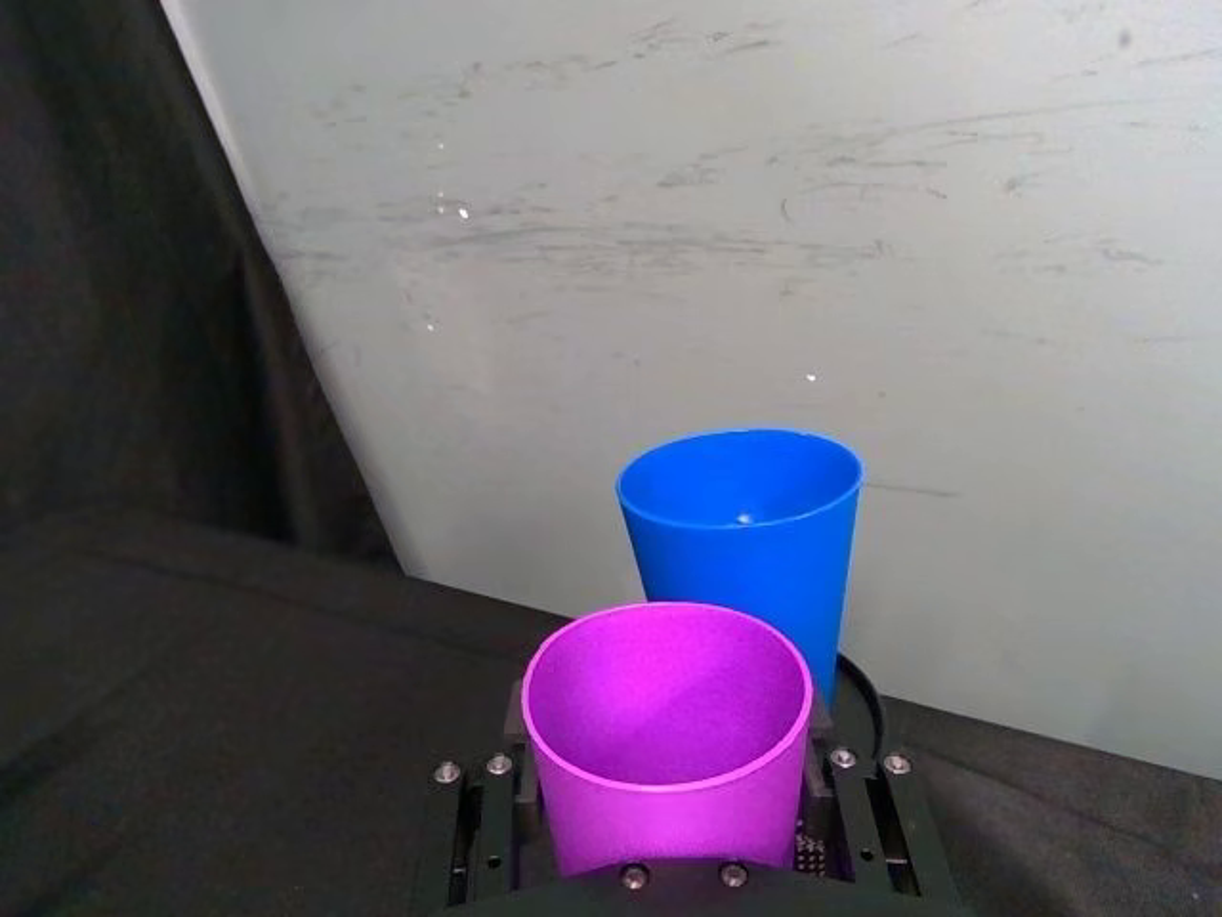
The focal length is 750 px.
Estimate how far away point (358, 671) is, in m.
0.429
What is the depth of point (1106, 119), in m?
0.415
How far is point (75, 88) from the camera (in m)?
0.668
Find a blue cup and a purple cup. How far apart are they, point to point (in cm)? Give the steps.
Blue cup: pixel (739, 535), depth ≈ 18.0 cm
Purple cup: pixel (667, 759), depth ≈ 16.2 cm
Offset across the image ≈ 5.0 cm
Depth offset = 18.0 − 16.2 = 1.8 cm
Distance = √(offset across the image² + depth offset²) = √(5.0² + 1.8²) = 5.3 cm
